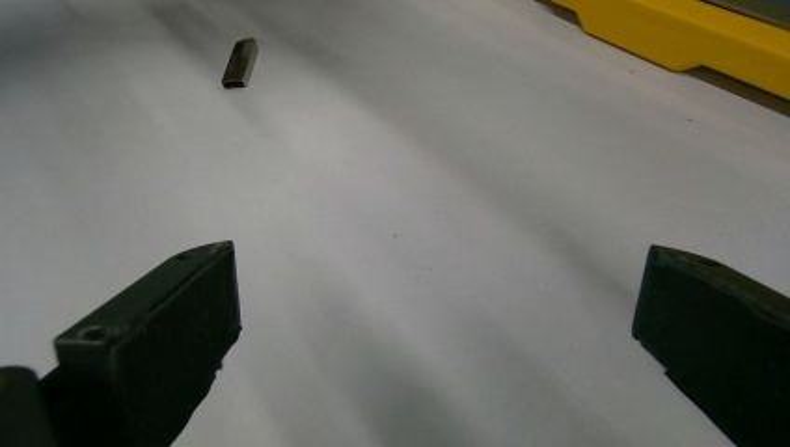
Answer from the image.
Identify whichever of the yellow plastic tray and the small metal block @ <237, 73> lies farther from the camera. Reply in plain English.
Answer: The small metal block, by depth.
